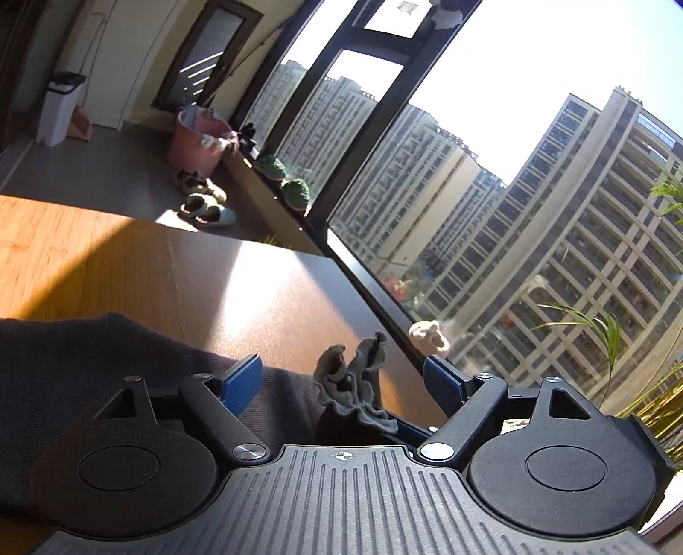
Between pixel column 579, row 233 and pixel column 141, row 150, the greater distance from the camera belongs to pixel column 141, row 150.
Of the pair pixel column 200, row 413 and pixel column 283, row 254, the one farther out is pixel column 283, row 254.
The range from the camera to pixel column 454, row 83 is 1.102m.
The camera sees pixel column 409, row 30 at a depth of 1.137m.
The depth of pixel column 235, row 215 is 1.516m.
